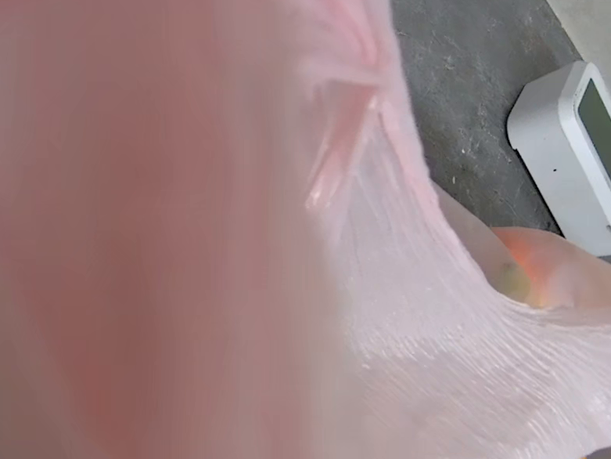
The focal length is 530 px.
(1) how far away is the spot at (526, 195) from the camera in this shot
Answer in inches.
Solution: 17.1 in
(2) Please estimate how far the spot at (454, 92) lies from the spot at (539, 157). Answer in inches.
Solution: 3.2 in
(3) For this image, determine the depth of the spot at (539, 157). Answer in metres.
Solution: 0.415 m
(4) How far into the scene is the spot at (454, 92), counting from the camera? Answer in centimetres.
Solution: 39.4 cm
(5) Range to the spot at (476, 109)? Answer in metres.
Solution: 0.408 m
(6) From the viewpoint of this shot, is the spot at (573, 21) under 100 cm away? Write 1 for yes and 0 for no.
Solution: 1
